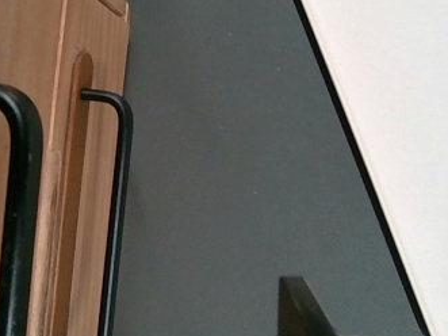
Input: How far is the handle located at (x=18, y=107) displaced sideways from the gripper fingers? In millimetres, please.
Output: 32mm left
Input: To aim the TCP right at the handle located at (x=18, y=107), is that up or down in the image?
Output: Up
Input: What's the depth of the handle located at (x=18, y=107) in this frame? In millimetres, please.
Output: 162mm
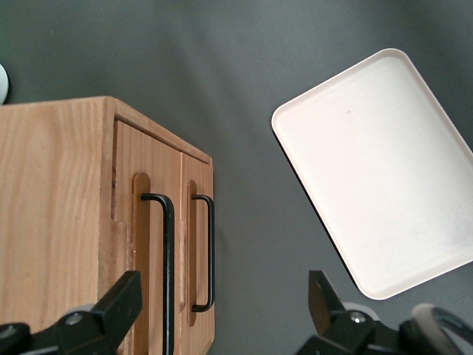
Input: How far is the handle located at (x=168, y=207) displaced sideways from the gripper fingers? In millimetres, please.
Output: 60mm left
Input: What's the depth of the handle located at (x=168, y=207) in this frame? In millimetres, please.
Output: 274mm
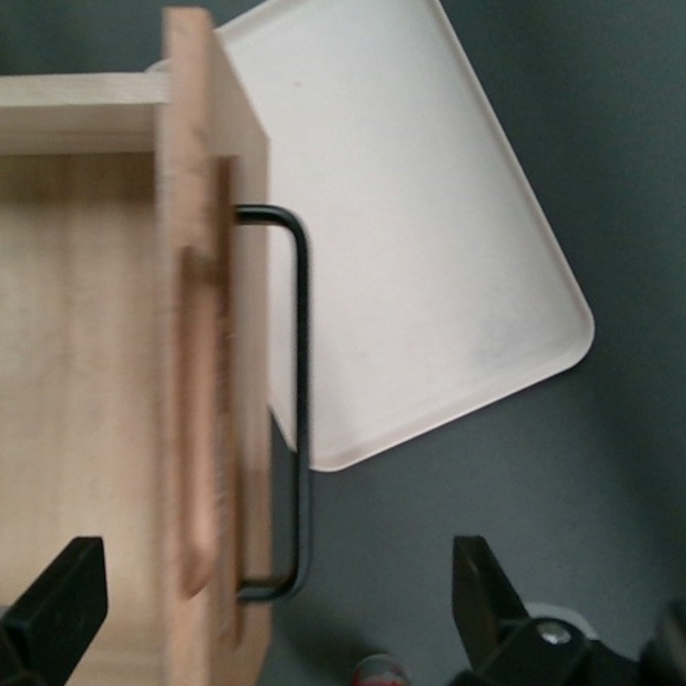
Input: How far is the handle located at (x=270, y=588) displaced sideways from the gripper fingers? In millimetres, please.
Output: 8mm left
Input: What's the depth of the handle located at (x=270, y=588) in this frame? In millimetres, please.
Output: 255mm
